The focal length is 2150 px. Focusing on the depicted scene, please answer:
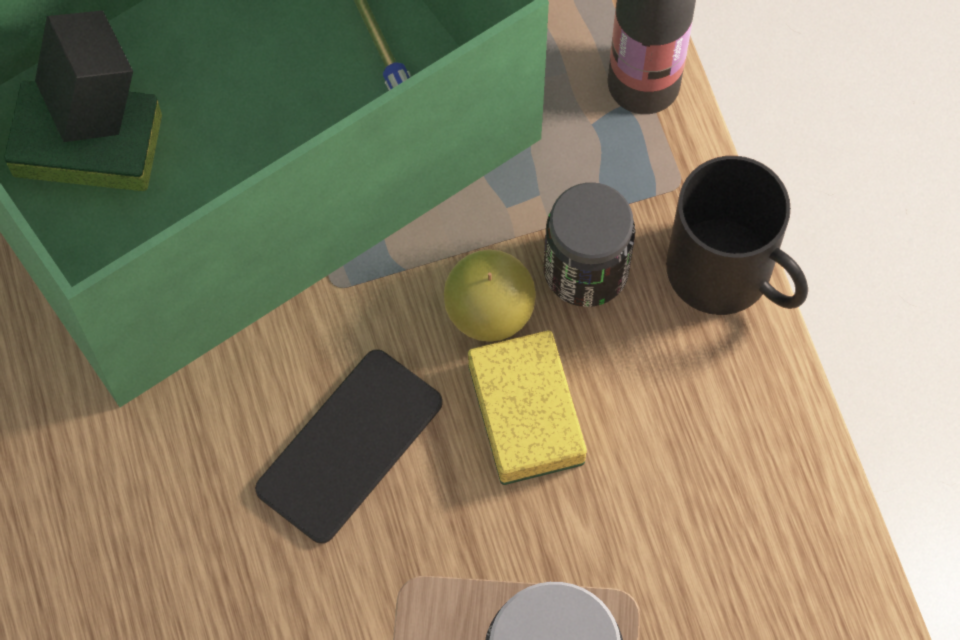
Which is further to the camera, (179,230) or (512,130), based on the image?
(512,130)

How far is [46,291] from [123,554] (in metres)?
0.21

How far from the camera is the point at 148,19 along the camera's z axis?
1.78 meters

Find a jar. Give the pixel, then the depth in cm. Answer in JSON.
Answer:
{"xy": [588, 244], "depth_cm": 159.9}

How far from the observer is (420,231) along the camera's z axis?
1.71 m

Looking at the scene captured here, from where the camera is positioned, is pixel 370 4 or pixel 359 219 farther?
pixel 370 4

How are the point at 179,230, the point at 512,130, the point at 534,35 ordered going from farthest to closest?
the point at 512,130
the point at 534,35
the point at 179,230

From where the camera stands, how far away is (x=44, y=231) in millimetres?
1707

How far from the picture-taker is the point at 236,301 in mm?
1627

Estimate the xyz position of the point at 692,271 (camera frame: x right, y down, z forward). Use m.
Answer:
(0.161, -0.037, 1.629)

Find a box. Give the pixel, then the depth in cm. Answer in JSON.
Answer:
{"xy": [83, 75], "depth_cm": 163.1}

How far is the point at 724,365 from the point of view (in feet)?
5.47

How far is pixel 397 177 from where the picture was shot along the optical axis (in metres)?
1.62

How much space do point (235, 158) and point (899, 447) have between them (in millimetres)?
920

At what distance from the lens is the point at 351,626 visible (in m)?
1.59

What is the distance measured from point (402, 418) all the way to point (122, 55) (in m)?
0.35

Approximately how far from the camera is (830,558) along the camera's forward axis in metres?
1.61

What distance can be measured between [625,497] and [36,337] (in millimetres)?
475

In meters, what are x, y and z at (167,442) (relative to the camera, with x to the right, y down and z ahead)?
(-0.239, 0.094, 1.645)
